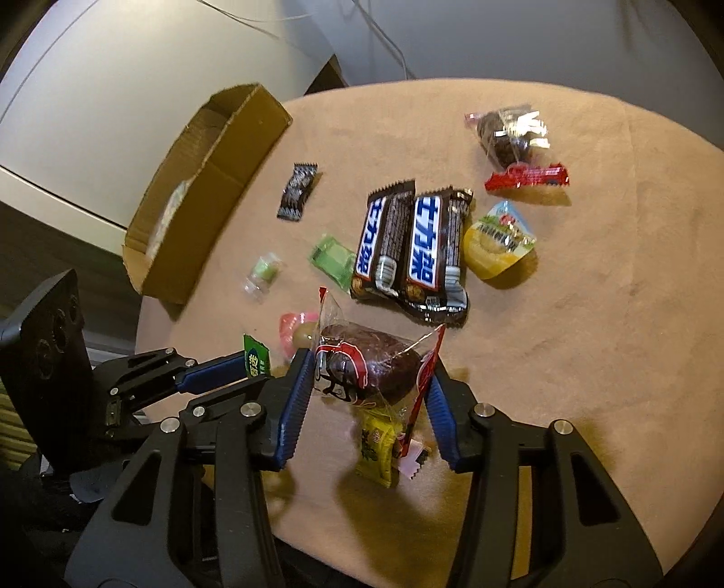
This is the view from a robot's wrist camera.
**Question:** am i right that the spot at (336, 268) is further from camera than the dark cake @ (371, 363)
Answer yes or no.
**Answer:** yes

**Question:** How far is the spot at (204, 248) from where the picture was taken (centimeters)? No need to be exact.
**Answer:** I'd estimate 26 centimeters.

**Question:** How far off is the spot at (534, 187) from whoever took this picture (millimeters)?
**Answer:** About 144 millimeters from the camera.

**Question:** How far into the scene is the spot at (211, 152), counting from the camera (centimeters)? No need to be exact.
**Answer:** Estimated at 21 centimeters.

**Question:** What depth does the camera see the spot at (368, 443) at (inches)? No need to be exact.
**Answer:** Looks like 5 inches.

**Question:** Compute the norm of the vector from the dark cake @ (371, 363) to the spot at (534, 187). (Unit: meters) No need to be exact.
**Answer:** That's roughly 0.14 meters.

